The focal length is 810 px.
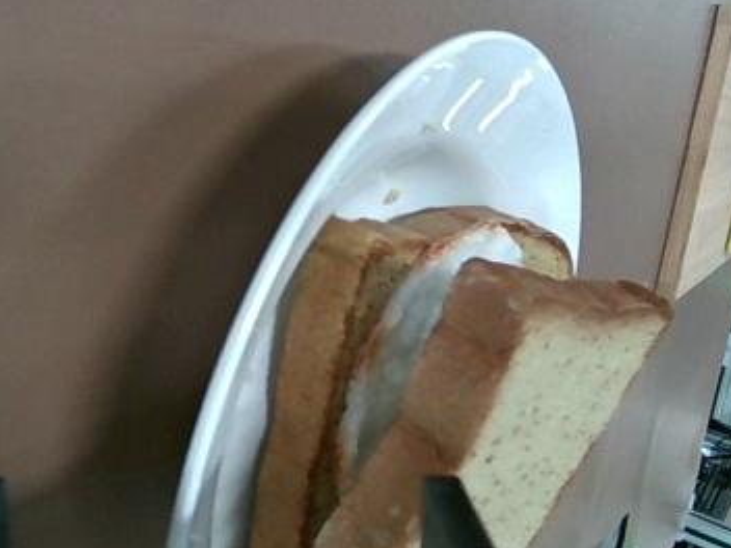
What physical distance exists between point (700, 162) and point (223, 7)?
0.582 m

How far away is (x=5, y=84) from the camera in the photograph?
12.0 cm

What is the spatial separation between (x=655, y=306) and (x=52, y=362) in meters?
0.145

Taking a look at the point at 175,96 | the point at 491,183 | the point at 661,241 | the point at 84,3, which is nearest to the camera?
the point at 84,3

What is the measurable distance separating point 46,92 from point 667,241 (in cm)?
61.4

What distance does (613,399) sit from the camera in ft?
0.704

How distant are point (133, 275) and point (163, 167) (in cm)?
2.2

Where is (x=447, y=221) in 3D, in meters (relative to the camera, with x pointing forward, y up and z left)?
(0.212, 0.014, -0.021)

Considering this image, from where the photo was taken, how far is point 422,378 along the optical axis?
0.177 m

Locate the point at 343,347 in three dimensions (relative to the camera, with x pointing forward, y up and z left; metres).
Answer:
(0.179, -0.016, 0.005)

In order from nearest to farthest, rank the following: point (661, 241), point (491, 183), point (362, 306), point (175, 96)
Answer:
point (175, 96), point (362, 306), point (491, 183), point (661, 241)

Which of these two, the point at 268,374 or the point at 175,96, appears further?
the point at 268,374

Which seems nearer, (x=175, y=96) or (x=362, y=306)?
(x=175, y=96)

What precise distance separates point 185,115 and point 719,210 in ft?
2.344

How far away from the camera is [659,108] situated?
52.8cm

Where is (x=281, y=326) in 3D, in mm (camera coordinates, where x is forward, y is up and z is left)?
(184, -12, 19)

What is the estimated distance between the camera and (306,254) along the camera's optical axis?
6.96 inches

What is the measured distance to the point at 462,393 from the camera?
0.172 m

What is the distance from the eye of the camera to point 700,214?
2.292 feet

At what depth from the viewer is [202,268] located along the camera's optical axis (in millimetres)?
173

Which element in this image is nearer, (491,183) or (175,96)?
(175,96)

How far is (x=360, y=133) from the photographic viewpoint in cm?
14.6

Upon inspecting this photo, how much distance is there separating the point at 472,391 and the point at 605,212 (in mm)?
325
